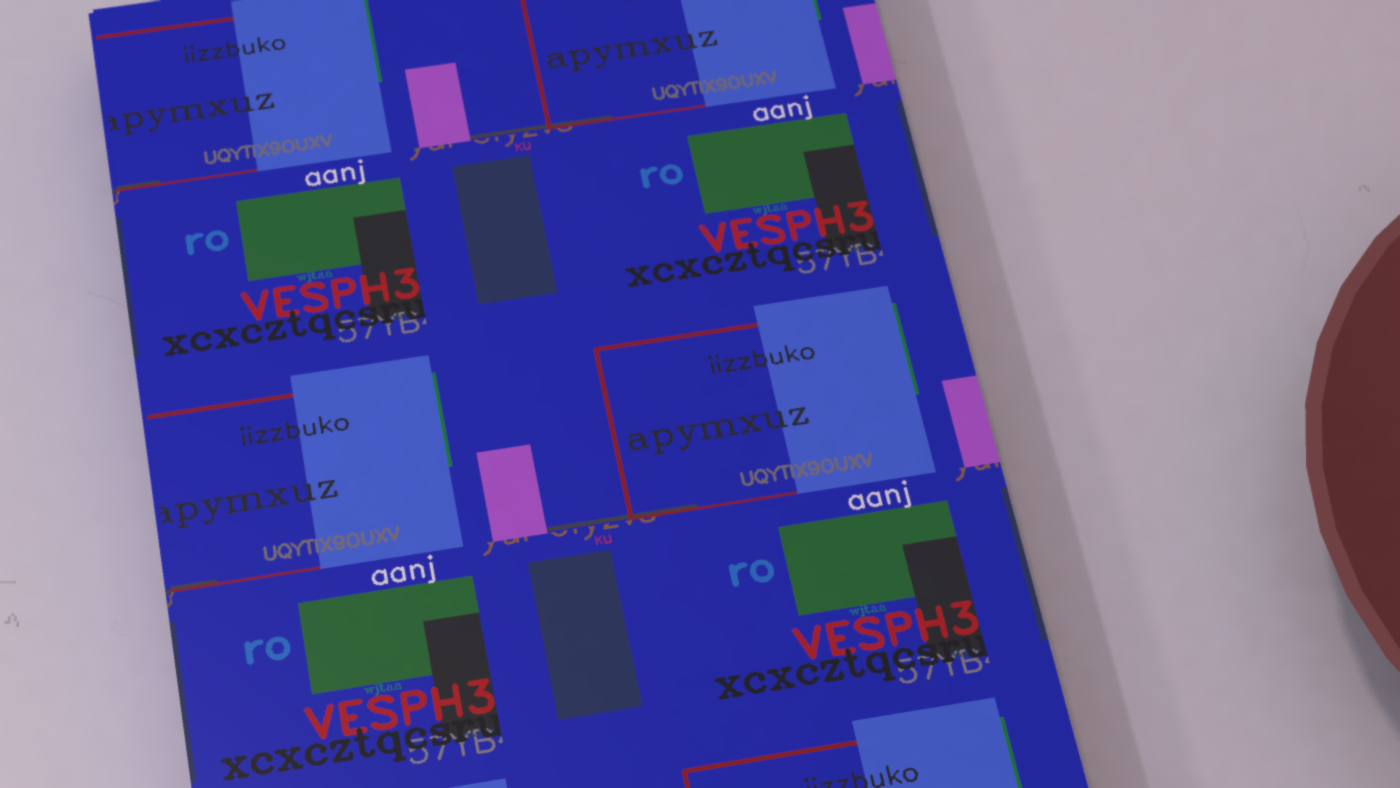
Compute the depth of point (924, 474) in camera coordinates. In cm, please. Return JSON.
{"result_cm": 65.1}
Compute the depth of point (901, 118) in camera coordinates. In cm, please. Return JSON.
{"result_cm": 69.1}
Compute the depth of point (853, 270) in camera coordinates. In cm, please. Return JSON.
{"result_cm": 67.3}
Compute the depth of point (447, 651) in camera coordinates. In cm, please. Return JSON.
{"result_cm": 63.0}
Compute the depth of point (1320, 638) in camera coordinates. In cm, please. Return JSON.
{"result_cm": 65.5}
